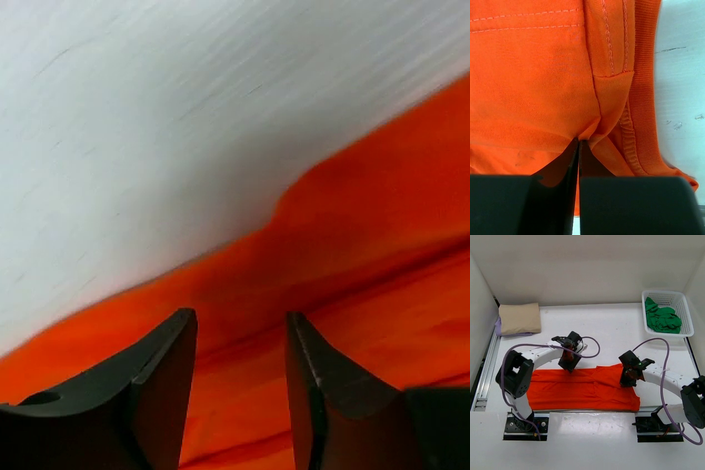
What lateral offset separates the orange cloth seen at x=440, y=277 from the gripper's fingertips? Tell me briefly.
That's 7.3 cm right.
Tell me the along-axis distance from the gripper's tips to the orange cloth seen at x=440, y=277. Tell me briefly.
1.8 cm more.
